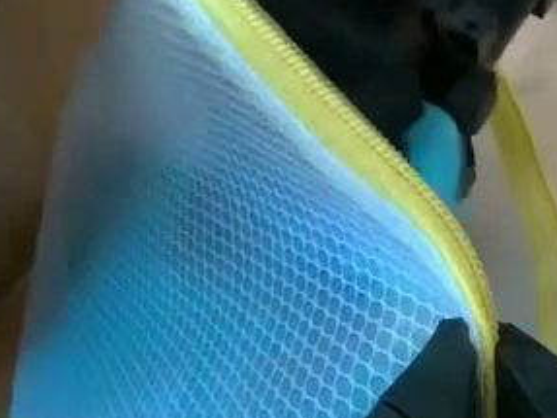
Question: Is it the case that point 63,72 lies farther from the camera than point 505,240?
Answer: Yes

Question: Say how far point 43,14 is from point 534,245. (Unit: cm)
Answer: 23.6

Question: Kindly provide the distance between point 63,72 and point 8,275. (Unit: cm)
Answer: 9.9

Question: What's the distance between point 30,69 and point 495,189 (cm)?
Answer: 21.7

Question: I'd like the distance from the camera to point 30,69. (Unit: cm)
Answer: 30.2

